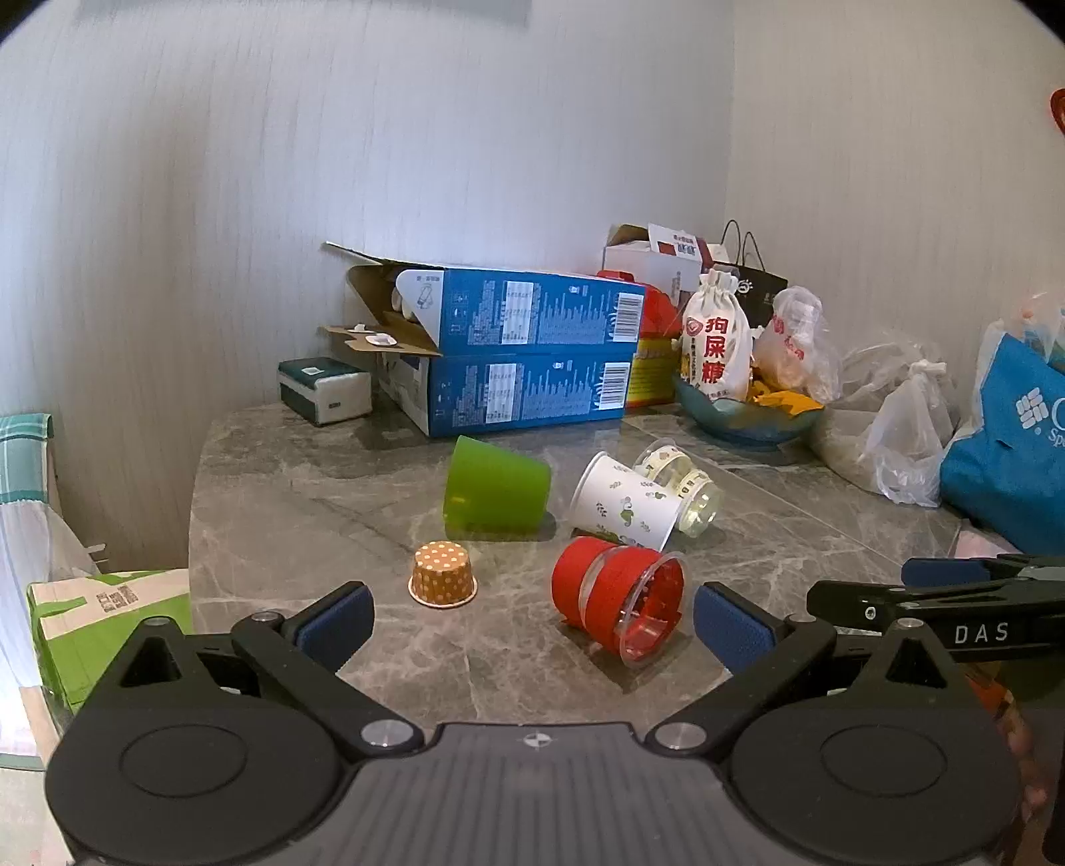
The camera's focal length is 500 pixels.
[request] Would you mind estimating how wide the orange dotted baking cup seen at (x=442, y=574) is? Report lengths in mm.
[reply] 41 mm
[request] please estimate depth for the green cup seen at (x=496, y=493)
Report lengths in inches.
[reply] 15.2 in
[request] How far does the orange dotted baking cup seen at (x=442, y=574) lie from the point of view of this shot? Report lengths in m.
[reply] 0.310 m
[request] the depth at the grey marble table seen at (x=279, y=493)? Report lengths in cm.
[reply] 42.8 cm
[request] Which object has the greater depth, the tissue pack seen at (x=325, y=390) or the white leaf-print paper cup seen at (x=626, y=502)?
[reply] The tissue pack
